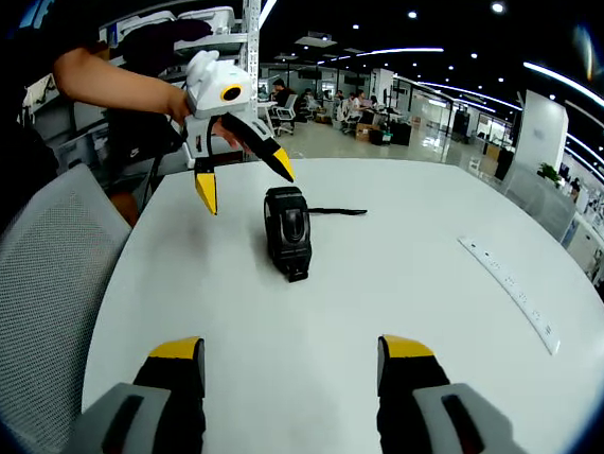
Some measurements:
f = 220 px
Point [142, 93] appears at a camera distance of 210 mm.
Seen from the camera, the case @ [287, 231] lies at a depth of 239 mm.
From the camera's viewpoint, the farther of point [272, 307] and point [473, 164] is point [473, 164].
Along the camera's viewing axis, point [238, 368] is 162 mm out.
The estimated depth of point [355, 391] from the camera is 150 mm.
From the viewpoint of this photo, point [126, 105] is 208 mm away.
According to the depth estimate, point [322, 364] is 172 mm from the camera.
